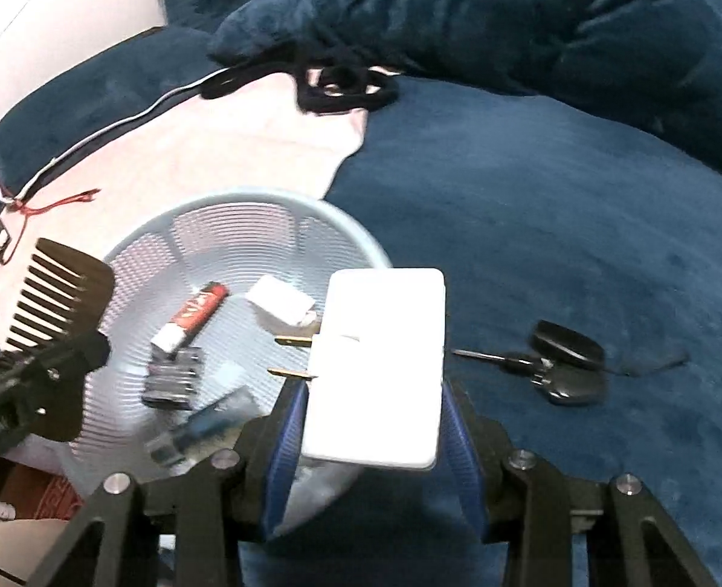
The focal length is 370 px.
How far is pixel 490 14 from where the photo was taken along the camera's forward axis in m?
0.451

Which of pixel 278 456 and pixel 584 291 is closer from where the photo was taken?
pixel 278 456

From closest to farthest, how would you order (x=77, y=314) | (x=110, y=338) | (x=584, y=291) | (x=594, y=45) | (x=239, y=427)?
(x=77, y=314) < (x=239, y=427) < (x=110, y=338) < (x=584, y=291) < (x=594, y=45)

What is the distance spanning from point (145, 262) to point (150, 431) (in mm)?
140

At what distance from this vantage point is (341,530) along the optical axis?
0.192 meters

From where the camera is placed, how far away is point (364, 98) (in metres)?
0.516

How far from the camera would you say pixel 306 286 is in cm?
29.9

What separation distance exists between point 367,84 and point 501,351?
463 millimetres

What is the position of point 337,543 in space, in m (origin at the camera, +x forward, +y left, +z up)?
(0.187, 0.015, -0.151)

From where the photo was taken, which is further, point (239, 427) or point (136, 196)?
point (136, 196)

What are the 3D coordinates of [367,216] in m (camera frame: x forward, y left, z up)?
(0.360, -0.006, 0.076)

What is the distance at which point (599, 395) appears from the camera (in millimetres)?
225

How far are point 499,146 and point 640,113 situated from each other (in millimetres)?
340

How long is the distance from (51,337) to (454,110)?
22.61 inches

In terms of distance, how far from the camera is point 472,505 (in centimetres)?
7.1

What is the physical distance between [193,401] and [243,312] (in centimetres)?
8.5

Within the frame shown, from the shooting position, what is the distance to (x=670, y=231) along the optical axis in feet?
1.083

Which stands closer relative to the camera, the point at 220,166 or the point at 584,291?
the point at 584,291

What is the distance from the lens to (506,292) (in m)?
0.294

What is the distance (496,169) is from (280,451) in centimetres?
41.9

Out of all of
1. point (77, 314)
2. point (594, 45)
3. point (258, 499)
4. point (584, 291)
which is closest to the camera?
point (258, 499)

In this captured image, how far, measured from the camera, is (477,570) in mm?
168

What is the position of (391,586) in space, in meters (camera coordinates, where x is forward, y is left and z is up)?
(0.167, -0.017, -0.172)
